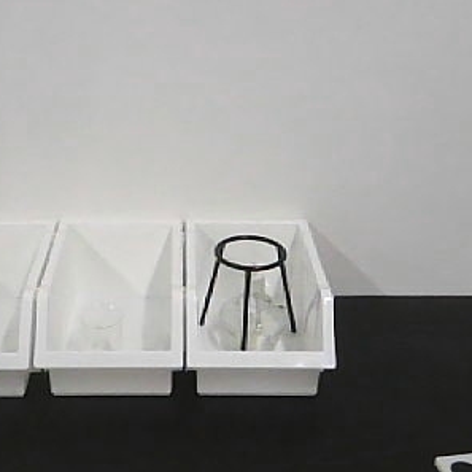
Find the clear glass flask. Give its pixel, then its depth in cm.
(267, 332), 91.0 cm
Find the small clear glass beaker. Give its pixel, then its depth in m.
(102, 318), 0.972 m
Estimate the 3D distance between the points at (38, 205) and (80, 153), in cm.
8.7
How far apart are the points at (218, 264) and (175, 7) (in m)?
0.320
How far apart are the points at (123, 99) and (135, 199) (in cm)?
13.0
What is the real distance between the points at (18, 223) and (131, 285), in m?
0.164
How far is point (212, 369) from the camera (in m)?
0.815
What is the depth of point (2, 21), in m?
0.890
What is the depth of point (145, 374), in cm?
82.6
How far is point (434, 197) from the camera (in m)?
0.980
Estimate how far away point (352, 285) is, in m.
1.026
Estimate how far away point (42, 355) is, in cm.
80.6
